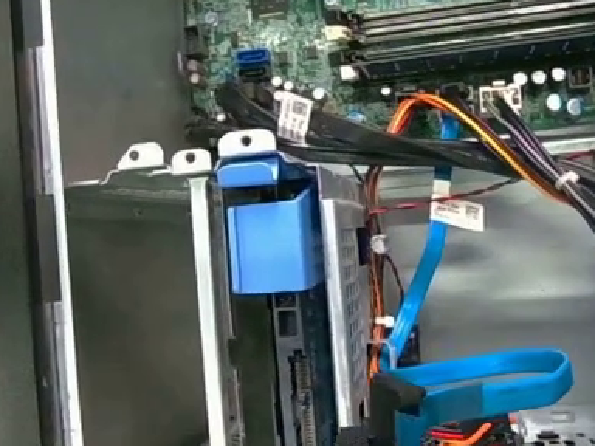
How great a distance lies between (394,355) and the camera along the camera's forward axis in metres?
0.24

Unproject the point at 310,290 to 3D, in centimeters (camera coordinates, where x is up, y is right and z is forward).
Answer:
(-2.0, 0.4, 18.7)

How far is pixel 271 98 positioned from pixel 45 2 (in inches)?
5.79

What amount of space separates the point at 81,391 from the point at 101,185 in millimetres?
74

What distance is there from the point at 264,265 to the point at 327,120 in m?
0.09

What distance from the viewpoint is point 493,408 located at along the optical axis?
14.0 centimetres

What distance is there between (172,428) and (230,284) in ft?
0.41

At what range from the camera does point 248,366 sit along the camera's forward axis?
0.19 metres

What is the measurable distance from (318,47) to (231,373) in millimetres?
193

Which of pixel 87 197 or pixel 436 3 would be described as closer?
pixel 87 197

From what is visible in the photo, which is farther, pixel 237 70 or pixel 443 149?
pixel 237 70

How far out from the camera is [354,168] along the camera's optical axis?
0.28 metres

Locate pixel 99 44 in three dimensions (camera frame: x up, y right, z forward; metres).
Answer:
(0.069, -0.076, 0.242)

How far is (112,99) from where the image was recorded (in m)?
0.25

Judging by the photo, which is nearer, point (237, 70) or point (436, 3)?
point (436, 3)

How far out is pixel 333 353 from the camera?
0.19 metres

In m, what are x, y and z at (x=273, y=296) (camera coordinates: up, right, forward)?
(-0.022, -0.007, 0.185)

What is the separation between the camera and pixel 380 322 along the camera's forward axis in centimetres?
25.2

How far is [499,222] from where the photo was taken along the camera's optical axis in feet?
1.03

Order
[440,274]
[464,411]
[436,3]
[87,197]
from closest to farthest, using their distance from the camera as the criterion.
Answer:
[464,411] < [87,197] < [436,3] < [440,274]

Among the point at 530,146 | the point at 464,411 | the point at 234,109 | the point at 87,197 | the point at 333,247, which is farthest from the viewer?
the point at 234,109

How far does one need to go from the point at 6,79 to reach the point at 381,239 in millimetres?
146

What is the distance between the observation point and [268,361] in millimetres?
186
